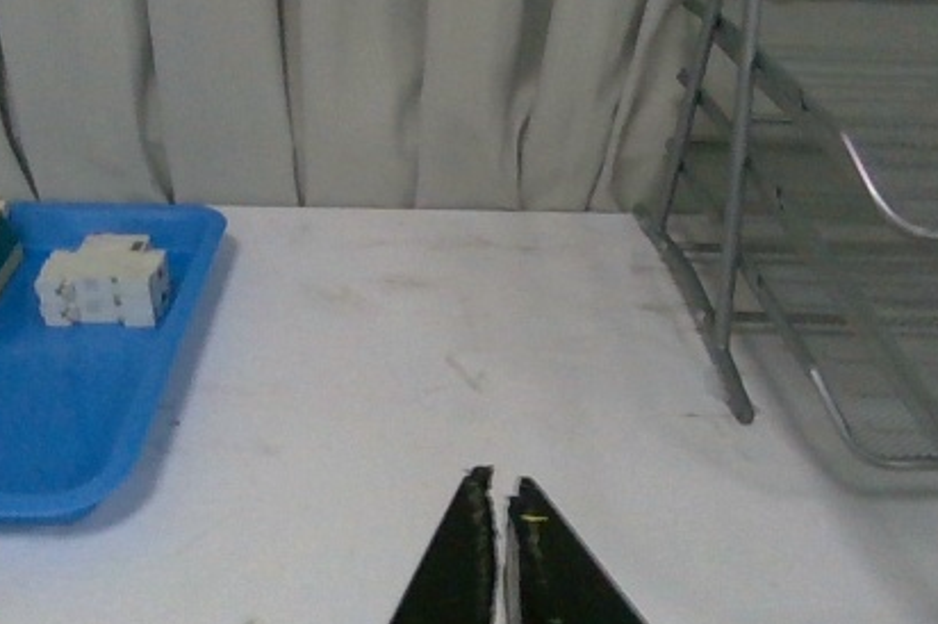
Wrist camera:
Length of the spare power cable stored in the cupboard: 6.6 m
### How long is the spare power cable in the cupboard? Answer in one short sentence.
The spare power cable is 6.6 m long.

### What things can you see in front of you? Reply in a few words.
Tray, white block-like device, metal rack, curtain, table

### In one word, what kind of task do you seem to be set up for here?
Sorting

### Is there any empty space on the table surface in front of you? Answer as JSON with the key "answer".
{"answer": "yes"}

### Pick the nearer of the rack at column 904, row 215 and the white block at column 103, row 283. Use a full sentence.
Looking at the rack at column 904, row 215 and the white block at column 103, row 283, what sits nearer the lens is the rack.

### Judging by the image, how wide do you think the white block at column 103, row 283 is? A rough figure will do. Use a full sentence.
In reality, the white block at column 103, row 283 is 9 cm wide.

